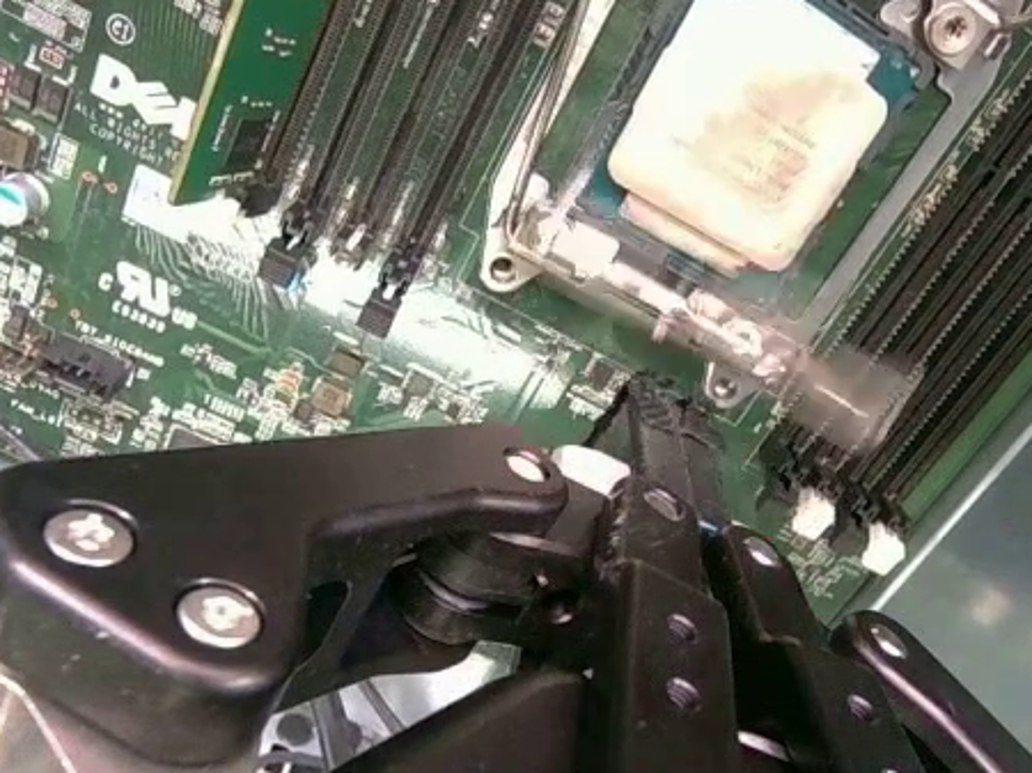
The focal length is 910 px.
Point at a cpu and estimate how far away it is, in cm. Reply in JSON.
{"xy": [753, 118], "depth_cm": 16.9}
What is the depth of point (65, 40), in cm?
16.6
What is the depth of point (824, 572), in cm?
23.3
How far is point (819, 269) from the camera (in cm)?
18.8
